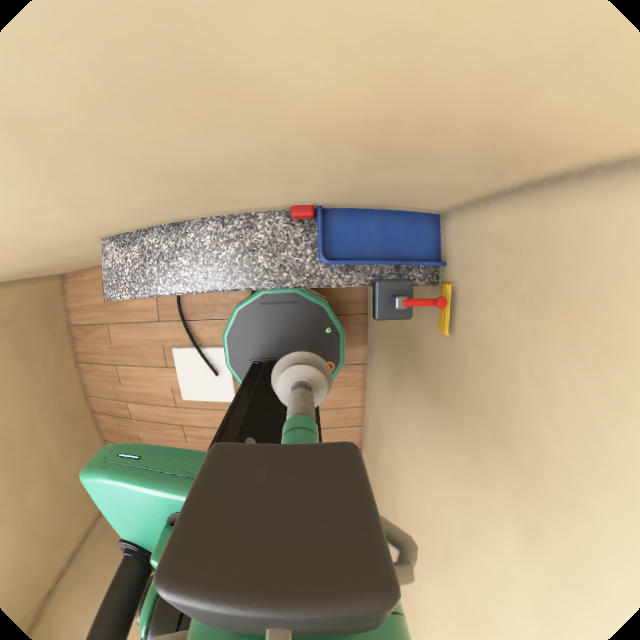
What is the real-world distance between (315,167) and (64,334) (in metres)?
2.06

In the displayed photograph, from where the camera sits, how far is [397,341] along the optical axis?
2.954ft

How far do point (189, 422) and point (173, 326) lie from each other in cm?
63.8

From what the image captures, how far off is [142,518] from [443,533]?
0.66m

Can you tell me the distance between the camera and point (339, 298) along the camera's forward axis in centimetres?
132.8

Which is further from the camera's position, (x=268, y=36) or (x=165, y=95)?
(x=165, y=95)

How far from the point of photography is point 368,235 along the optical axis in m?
0.54

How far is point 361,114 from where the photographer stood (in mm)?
161

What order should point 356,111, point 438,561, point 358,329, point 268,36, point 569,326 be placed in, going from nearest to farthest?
1. point 268,36
2. point 356,111
3. point 569,326
4. point 438,561
5. point 358,329

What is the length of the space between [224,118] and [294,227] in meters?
0.38

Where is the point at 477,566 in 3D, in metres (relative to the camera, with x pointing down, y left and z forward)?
(0.501, -0.320, 0.283)

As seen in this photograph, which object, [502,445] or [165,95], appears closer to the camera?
[165,95]

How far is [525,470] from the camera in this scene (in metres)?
0.26

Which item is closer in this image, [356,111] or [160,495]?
[356,111]

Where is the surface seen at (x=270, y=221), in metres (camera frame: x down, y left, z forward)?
(-0.213, 0.107, 0.528)

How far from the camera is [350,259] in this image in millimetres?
543

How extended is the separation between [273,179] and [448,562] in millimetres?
889

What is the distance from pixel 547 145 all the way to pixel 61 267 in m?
1.72

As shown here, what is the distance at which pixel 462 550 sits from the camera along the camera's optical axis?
0.35 m

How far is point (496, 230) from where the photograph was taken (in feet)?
1.13

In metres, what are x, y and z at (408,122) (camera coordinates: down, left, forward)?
(-0.167, -0.075, 0.166)

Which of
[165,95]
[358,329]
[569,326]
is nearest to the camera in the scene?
[165,95]

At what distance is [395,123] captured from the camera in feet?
0.56
